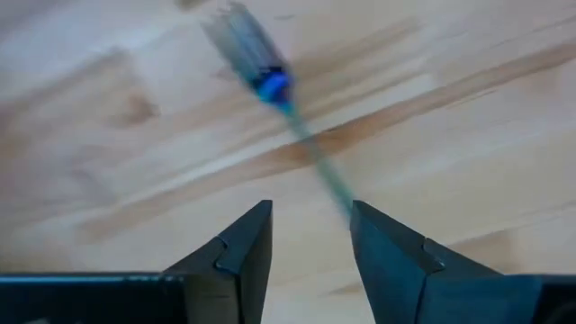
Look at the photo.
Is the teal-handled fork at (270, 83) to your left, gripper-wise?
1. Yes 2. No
1
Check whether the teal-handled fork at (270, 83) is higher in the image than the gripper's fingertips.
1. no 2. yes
2
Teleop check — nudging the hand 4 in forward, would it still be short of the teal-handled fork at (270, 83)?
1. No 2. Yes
1
